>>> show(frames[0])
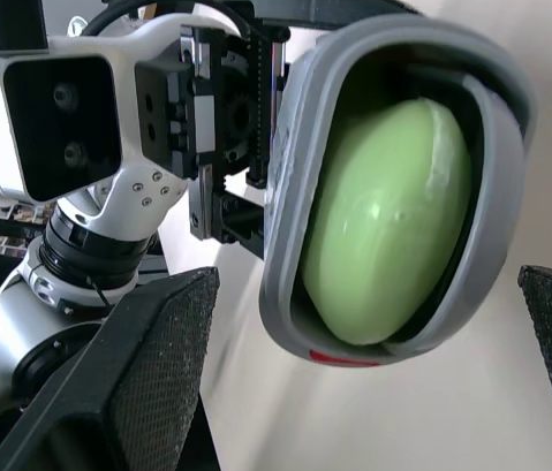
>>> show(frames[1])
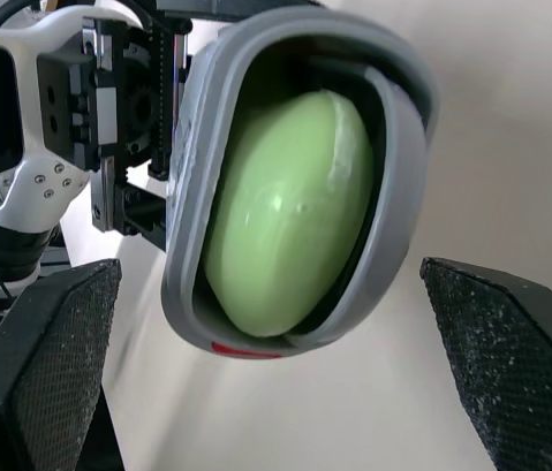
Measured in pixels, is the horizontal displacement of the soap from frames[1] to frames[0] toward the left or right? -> right
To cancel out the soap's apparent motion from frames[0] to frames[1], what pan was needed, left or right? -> left
